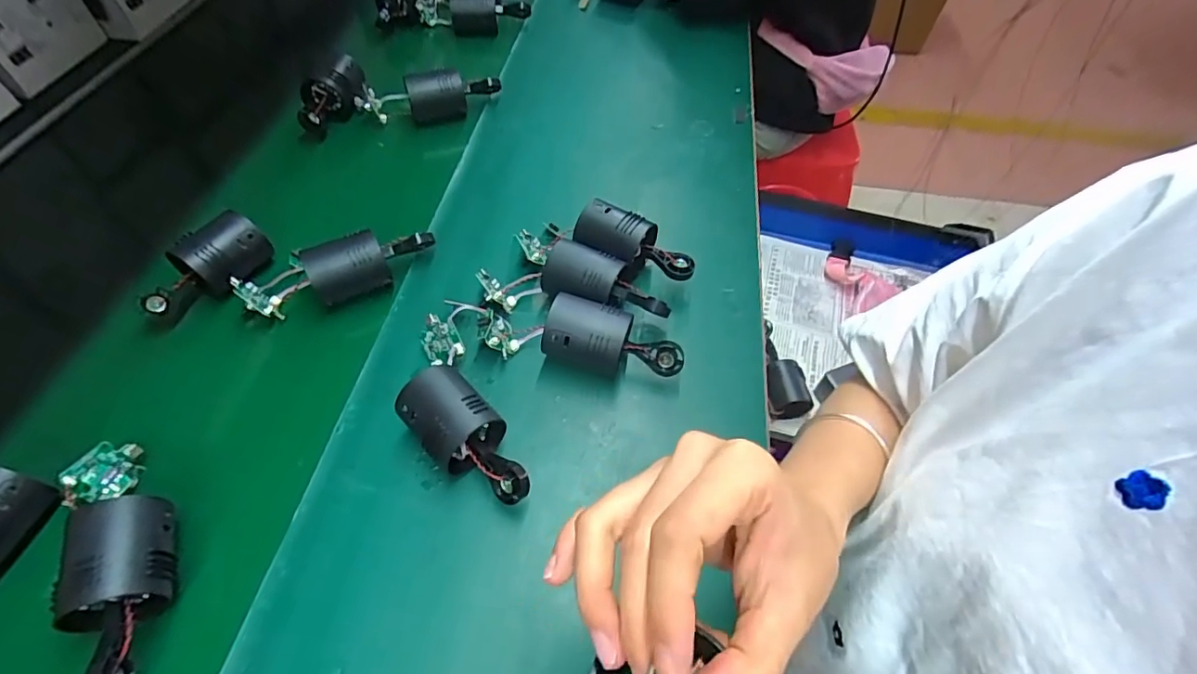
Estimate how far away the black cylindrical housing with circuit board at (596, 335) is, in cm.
44.9
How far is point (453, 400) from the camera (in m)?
0.38
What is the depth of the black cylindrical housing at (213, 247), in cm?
49.2
